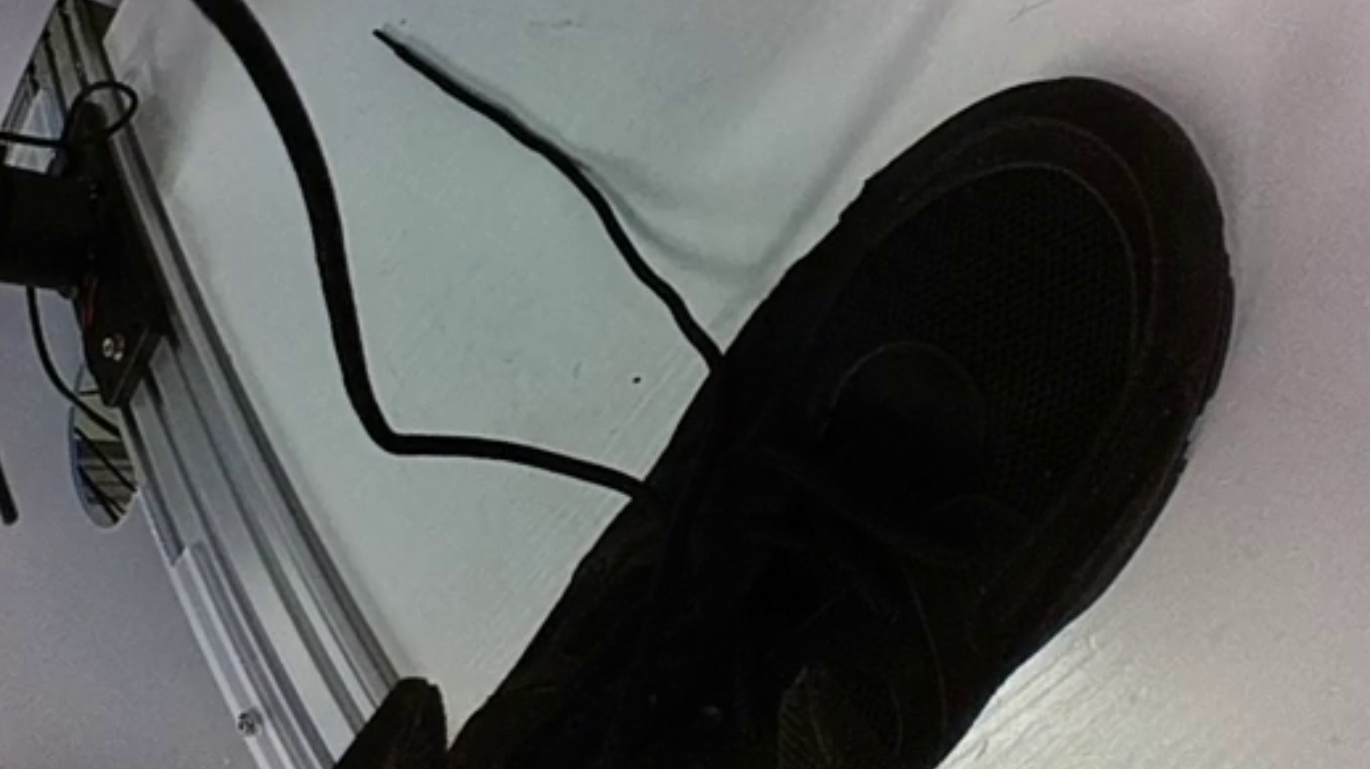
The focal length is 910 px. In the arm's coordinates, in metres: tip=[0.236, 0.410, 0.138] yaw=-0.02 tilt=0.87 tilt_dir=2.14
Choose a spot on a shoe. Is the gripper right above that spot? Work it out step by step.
Shoe: pixel (932, 450)
Where the gripper would land: (823, 621)
Error right in the image ≈ 0.016 m
Error up in the image ≈ 0.028 m
Image right, in the arm's axes = (cos(yaw), sin(yaw)) = (cos(-0.02), sin(-0.02)) = (1.000, -0.020)
Image up, in the arm's axes = (-sin(yaw), cos(yaw)) = (0.020, 1.000)
Move = error right * image right + error up * image up = 0.016 * (1.000, -0.020) + 0.028 * (0.020, 1.000) = (0.017, 0.028) m
Goal = tip + move = (0.236, 0.410) + (0.017, 0.028) = (0.253, 0.438) m
Distance to move = sqrt(0.017^2 + 0.028^2) = 0.033 m
Lined up (within 0.02 m)? 0.033 >= 0.02, so no
